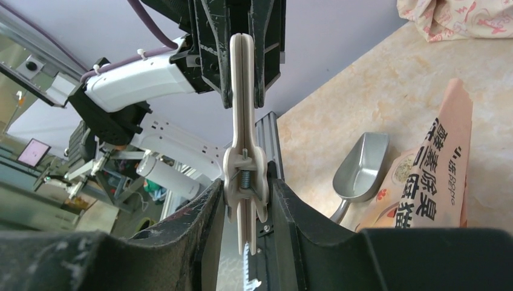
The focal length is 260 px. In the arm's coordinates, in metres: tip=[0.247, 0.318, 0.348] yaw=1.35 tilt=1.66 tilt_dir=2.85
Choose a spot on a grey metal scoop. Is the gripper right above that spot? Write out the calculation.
Grey metal scoop: pixel (359, 177)
Going straight down, the gripper lands: below the picture
Error right in the picture ≈ -0.022 m
Error up in the picture ≈ 0.222 m
Picture right, in the arm's axes = (cos(yaw), sin(yaw)) = (cos(1.35), sin(1.35)) = (0.219, 0.976)
Picture up, in the arm's axes = (-sin(yaw), cos(yaw)) = (-0.976, 0.219)
Move = error right × picture right + error up × picture up = -0.022 × (0.219, 0.976) + 0.222 × (-0.976, 0.219) = (-0.221, 0.027) m
New position = tip + move = (0.247, 0.318) + (-0.221, 0.027) = (0.026, 0.345) m
Length of the move = √((-0.221)² + 0.027²) = 0.223 m
Lined up (within 0.02 m)? 0.223 ≥ 0.02, so no
